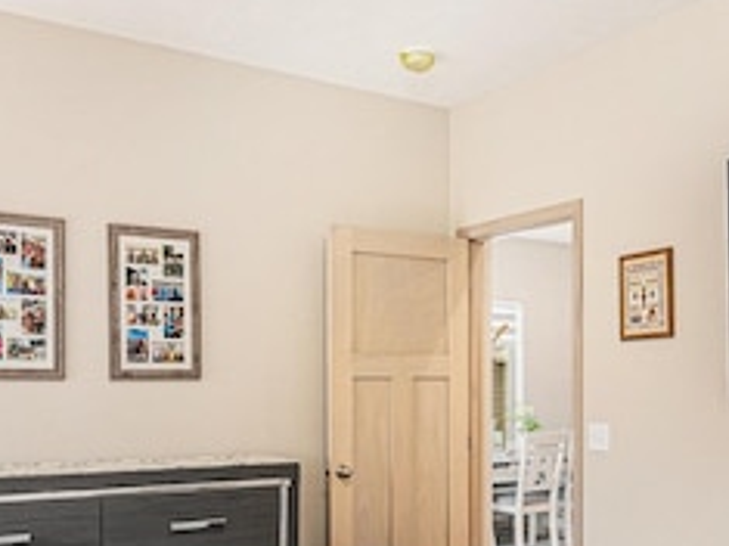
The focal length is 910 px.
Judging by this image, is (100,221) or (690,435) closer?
(690,435)

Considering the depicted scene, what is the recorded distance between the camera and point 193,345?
3841 millimetres

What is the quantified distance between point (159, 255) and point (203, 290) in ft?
0.73

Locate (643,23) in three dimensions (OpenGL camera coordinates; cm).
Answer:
(107, 92, -353)

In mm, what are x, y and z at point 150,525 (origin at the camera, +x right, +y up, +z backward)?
(-755, -909, -3201)

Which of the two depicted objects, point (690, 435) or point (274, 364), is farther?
point (274, 364)

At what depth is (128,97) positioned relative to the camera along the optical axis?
12.6ft

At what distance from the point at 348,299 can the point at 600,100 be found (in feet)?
4.36

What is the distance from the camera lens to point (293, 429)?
401 cm

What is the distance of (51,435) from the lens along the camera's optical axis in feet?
11.5

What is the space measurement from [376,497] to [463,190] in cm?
156

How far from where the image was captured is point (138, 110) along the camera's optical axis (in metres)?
3.85

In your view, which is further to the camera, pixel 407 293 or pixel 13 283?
pixel 407 293

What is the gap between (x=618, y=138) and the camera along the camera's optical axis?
143 inches

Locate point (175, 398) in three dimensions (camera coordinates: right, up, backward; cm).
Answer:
(-77, -53, -377)

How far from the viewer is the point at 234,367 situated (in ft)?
12.9

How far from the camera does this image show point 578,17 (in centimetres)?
350

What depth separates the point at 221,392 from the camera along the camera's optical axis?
388 cm

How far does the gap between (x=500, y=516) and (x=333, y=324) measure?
11.3ft

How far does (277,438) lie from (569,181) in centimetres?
167

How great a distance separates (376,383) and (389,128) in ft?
4.09
